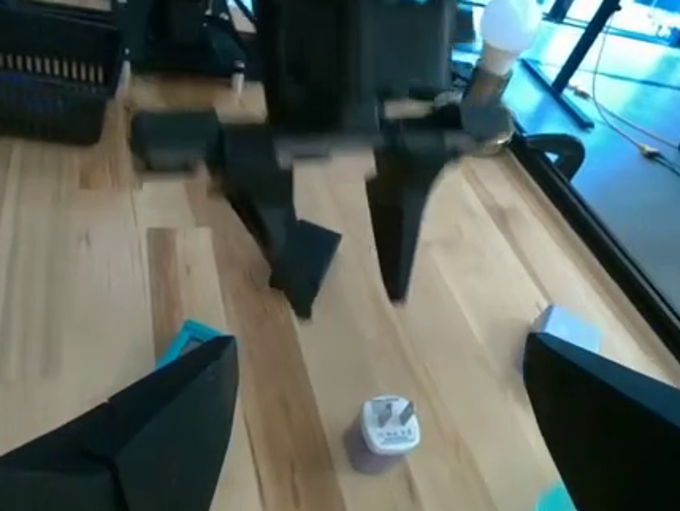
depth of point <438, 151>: 245 mm
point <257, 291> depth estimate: 353 mm
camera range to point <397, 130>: 253 mm
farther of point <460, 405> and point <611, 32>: point <611, 32>
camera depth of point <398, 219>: 256 mm
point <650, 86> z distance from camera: 3823 mm
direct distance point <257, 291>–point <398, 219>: 136 mm
